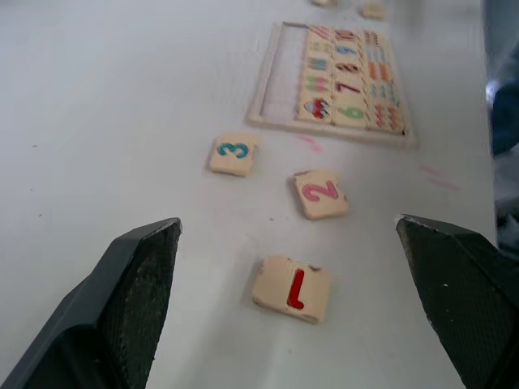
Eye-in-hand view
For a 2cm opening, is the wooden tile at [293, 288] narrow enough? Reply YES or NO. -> NO.
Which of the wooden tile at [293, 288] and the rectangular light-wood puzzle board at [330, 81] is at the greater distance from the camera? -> The rectangular light-wood puzzle board.
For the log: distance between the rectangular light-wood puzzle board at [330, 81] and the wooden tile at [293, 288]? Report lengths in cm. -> About 19.8cm.
